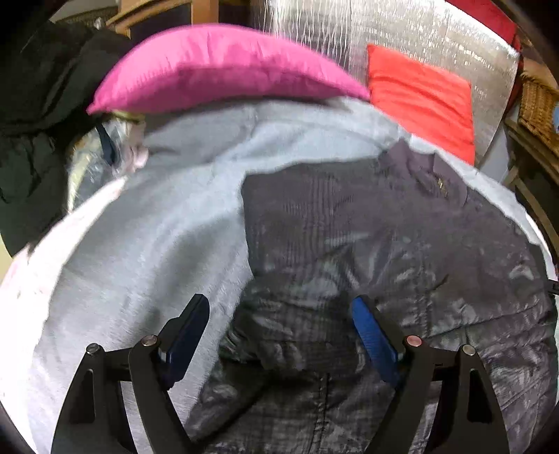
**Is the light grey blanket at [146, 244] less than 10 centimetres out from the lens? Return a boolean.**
false

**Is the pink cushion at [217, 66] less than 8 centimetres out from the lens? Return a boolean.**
false

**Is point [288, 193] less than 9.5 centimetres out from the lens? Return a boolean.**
false

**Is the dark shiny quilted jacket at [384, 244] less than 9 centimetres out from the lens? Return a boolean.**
false

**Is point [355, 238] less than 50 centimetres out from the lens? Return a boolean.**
true

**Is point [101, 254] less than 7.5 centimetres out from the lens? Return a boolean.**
false

